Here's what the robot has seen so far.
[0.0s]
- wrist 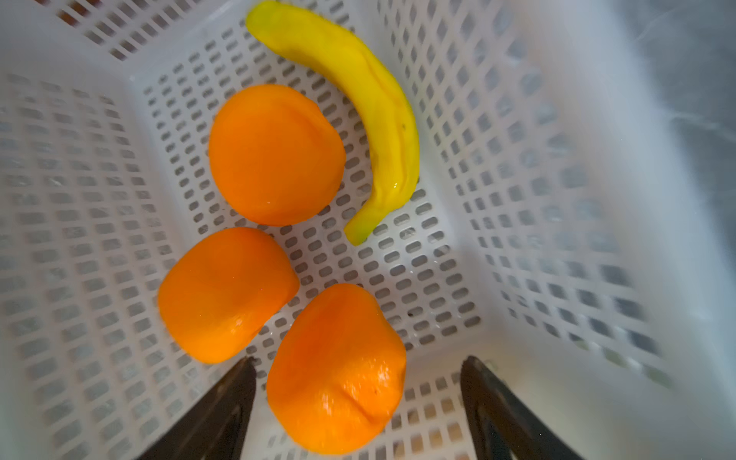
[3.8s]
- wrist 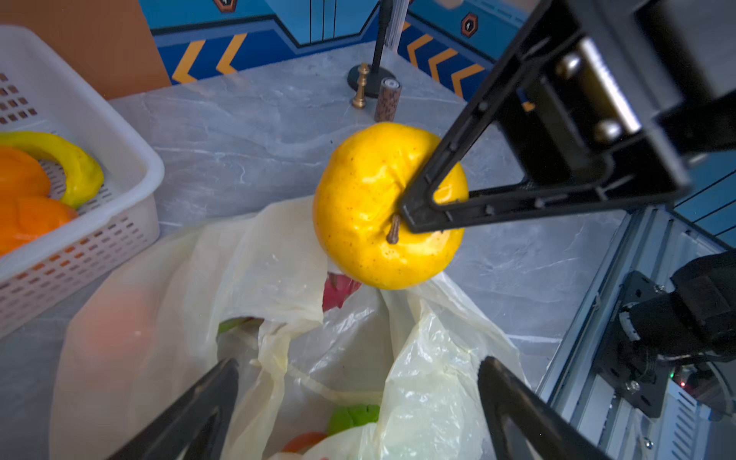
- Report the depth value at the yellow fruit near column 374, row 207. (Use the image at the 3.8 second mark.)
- 10.8 cm
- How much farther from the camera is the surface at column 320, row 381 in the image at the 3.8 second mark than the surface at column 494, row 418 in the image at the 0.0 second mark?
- 18.5 cm
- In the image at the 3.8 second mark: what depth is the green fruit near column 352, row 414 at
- 23.1 cm
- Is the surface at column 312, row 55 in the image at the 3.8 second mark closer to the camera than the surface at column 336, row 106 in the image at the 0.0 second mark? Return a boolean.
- False
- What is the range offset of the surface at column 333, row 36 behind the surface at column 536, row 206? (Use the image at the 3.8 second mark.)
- 57.3 cm
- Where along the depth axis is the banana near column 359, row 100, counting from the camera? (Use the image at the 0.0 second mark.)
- 15.1 cm
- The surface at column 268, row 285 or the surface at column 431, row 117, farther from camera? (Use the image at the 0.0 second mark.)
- The surface at column 431, row 117
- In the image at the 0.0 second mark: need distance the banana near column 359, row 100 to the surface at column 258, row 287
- 11.3 cm
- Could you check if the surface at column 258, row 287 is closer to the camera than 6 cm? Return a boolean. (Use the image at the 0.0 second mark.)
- False
